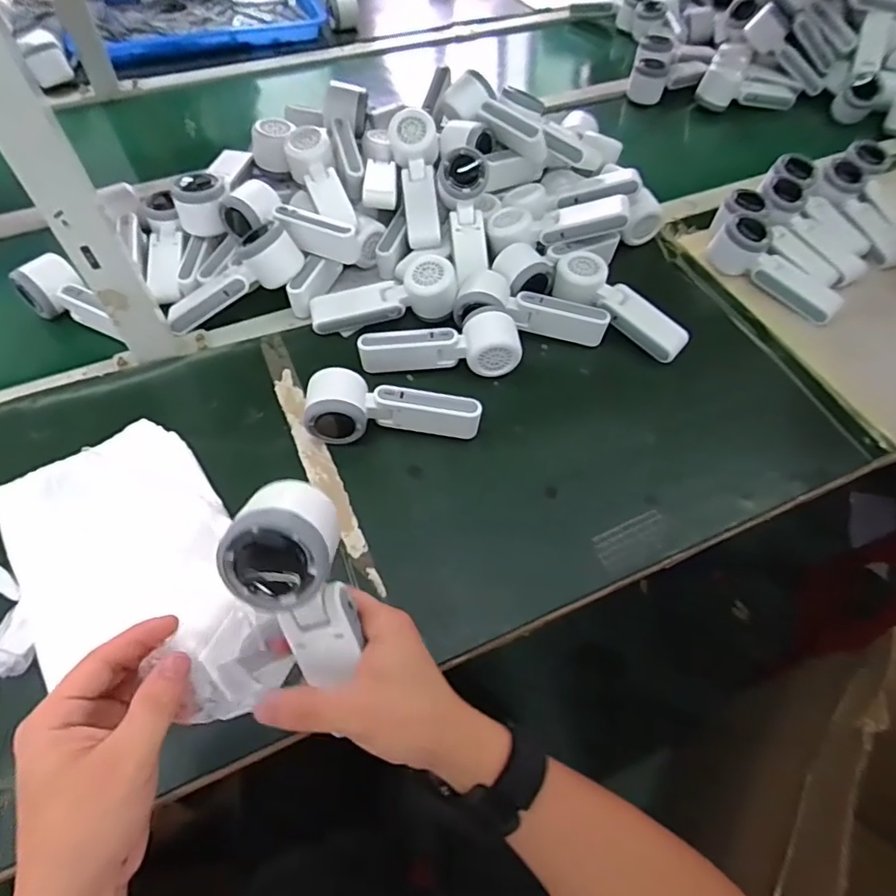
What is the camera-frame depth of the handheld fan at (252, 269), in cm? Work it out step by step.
Opposite edges: (176, 334), (287, 232)
Actual size across the line of sight ≈ 16.8 cm
Size in pixels = √((287 − 176)² + (334 − 232)²) = 151 px
Focal length ≈ 560 px
Depth = focal length × actual size ÷ size in pixels = 560 × 16.8 ÷ 151 = 62.3 cm
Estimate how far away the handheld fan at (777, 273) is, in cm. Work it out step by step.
Opposite edges: (714, 232), (842, 303)
Actual size across the line of sight ≈ 17.6 cm
Size in pixels = √((842 − 714)² + (303 − 232)²) = 146 px
Depth = focal length × actual size ÷ size in pixels = 560 × 17.6 ÷ 146 = 67.5 cm
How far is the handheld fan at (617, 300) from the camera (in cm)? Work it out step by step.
Opposite edges: (556, 263), (686, 345)
Actual size across the line of sight ≈ 17.6 cm
Size in pixels = √((686 − 556)² + (345 − 263)²) = 154 px
Depth = focal length × actual size ÷ size in pixels = 560 × 17.6 ÷ 154 = 64.0 cm
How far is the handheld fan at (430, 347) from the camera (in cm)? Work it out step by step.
Opposite edges: (362, 369), (520, 338)
Actual size across the line of sight ≈ 17.2 cm
Size in pixels = √((520 − 362)² + (369 − 338)²) = 161 px
Depth = focal length × actual size ÷ size in pixels = 560 × 17.2 ÷ 161 = 59.8 cm
